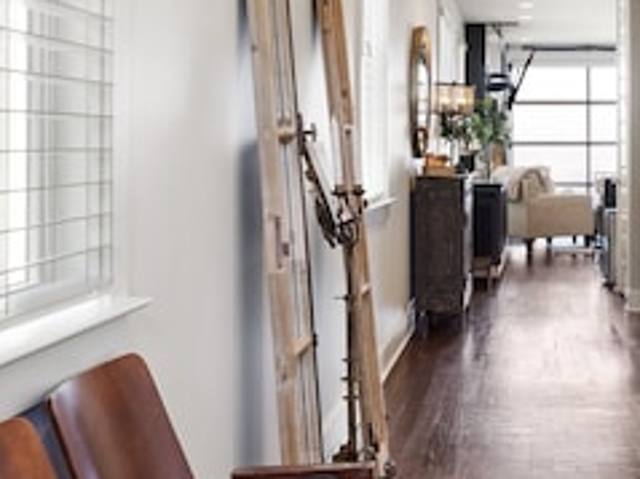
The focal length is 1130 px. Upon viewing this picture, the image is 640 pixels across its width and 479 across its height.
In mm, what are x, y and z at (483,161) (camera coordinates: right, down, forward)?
(1720, -816, 11870)

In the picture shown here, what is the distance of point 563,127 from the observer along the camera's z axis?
15075 mm

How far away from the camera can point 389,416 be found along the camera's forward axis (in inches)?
189

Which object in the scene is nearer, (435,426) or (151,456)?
(151,456)

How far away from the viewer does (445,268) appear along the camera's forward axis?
7.08 m

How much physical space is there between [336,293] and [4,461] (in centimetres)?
280

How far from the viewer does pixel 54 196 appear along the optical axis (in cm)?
191

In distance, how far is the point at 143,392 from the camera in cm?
198

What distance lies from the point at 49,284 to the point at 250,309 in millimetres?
1209

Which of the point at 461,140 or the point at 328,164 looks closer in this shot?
the point at 328,164

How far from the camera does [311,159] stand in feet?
10.7

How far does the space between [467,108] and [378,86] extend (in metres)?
4.00

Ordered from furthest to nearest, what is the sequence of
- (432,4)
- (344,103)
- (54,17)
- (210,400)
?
(432,4) > (344,103) > (210,400) > (54,17)

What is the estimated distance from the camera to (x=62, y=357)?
185 cm

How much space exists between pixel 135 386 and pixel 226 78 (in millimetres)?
1014

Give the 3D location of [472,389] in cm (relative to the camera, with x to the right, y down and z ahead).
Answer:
(71, 70, 528)

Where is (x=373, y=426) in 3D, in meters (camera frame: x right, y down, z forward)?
(0.18, 0.60, 3.74)

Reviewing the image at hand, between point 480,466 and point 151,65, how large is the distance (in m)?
2.33

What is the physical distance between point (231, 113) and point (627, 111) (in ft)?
16.8

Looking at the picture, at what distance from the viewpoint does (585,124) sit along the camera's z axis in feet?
49.2

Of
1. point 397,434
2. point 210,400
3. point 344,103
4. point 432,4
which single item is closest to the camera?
point 210,400

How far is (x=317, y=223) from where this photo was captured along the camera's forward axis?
3.82 m

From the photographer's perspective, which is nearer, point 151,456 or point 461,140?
point 151,456
